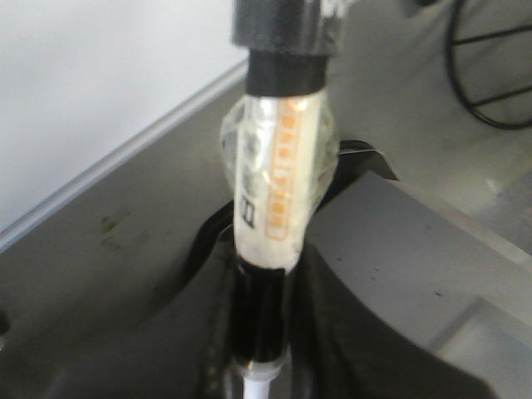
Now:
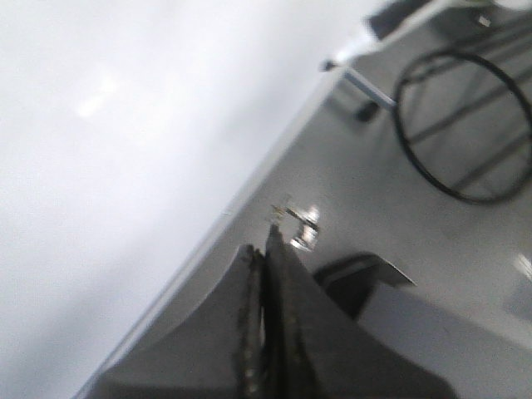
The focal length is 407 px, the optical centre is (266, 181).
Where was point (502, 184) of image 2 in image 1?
[519, 110]
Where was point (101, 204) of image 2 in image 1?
out of view
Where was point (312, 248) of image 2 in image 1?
hidden
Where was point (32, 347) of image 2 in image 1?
[5, 127]
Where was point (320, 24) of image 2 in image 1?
out of view
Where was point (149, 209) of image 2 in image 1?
out of view
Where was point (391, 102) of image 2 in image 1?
out of view
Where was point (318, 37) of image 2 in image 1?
out of view
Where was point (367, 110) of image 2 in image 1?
out of view
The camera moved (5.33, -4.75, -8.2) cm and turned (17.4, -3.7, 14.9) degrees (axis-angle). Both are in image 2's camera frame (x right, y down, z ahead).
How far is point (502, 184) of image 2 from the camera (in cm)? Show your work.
Same point in image 1: (519, 110)
Lens distortion: small
With the camera's turn undone = (519, 110) rotated by (-17.4, 3.7, -14.9) degrees = (537, 166)
Shift in x = 537 - 502 = 35 px
Pixels from centre = 537 - 266 = 271 px
Depth = (focal length · move right - pixels from centre · move ahead) / shift = (407 · 5.33 - 271 · (-8.2)) / 35 = (2169.31 - (-2222.2)) / 35 = 4391.51 / 35 = 125.5 cm
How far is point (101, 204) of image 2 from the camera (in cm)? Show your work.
Same point in image 1: out of view, so can't triangulate
Depth ≈ 26.5 cm
